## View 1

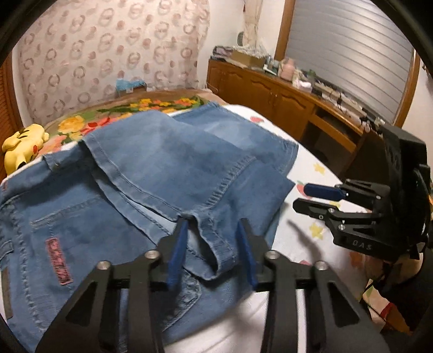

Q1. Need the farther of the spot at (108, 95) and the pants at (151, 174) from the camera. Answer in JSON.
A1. {"estimate": "spot at (108, 95)"}

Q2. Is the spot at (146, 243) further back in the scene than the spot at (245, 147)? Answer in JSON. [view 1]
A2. {"estimate": false}

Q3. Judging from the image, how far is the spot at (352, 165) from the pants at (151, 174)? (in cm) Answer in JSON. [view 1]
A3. {"estimate_cm": 103.1}

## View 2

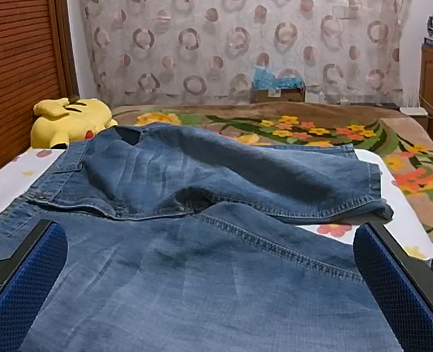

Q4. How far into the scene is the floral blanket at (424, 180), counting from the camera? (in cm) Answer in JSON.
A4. {"estimate_cm": 96.2}

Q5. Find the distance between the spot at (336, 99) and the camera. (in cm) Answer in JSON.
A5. {"estimate_cm": 216.1}

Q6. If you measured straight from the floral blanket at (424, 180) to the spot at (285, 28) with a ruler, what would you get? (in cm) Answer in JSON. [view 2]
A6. {"estimate_cm": 145.9}

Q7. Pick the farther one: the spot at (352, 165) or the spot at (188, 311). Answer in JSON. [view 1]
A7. {"estimate": "spot at (352, 165)"}

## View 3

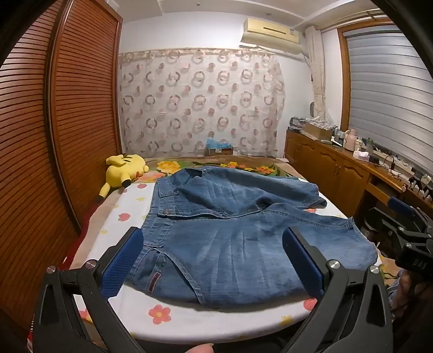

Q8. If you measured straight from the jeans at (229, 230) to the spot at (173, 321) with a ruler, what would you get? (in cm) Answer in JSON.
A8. {"estimate_cm": 21.1}

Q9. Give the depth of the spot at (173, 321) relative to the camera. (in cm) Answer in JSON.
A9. {"estimate_cm": 17.6}

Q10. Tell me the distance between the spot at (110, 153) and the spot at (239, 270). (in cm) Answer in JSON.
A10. {"estimate_cm": 119.4}

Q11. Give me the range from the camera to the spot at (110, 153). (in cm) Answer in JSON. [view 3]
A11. {"estimate_cm": 106.1}

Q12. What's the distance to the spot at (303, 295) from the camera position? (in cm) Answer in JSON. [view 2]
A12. {"estimate_cm": 26.3}

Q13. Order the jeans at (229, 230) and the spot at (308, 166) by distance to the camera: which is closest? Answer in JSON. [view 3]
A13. {"estimate": "jeans at (229, 230)"}

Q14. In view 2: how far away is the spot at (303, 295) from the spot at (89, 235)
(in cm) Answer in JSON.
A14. {"estimate_cm": 22.8}

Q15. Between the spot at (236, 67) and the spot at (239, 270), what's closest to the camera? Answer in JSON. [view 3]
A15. {"estimate": "spot at (239, 270)"}

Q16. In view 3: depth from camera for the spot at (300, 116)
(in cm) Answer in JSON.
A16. {"estimate_cm": 210.5}

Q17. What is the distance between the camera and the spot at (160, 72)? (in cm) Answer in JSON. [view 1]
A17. {"estimate_cm": 156.7}

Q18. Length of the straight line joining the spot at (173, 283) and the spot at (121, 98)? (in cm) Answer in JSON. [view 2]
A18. {"estimate_cm": 232.7}

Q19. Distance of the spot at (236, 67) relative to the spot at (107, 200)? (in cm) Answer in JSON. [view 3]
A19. {"estimate_cm": 208.8}

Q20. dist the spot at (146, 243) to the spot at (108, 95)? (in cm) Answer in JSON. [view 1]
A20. {"estimate_cm": 198.9}

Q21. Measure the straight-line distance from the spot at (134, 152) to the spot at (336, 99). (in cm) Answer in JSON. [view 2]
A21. {"estimate_cm": 192.9}

